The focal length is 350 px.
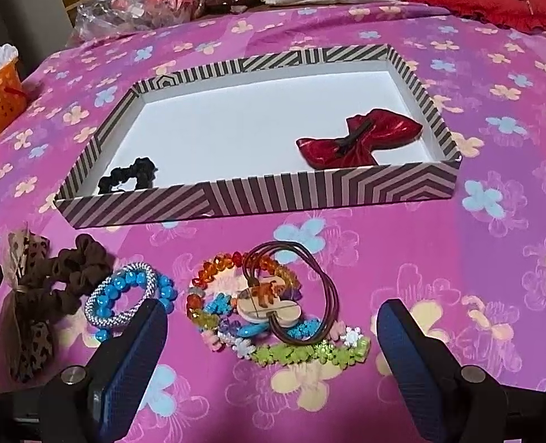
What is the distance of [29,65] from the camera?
1.40 metres

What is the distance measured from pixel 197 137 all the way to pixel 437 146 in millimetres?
231

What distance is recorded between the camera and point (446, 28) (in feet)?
1.62

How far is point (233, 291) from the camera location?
218mm

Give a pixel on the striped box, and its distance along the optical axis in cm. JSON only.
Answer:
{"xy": [263, 196], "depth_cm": 24.1}

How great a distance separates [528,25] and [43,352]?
872 mm

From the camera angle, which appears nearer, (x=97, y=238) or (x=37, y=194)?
(x=97, y=238)

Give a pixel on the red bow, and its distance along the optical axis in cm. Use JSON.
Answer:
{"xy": [358, 146], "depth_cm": 26.7}

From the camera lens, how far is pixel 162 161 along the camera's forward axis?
0.33 metres

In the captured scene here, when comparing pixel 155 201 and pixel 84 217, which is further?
pixel 84 217

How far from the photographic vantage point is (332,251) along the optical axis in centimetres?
22.6

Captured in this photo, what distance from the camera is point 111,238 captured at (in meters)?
0.27

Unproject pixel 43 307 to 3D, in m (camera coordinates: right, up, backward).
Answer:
(-0.171, -0.065, -0.211)

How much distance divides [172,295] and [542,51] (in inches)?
26.29

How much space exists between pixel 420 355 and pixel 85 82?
741mm

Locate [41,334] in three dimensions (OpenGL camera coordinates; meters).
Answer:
(-0.170, -0.085, -0.203)

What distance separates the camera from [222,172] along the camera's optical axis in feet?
0.98

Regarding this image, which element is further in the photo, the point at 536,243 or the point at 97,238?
the point at 97,238

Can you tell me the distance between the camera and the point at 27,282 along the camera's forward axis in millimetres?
222
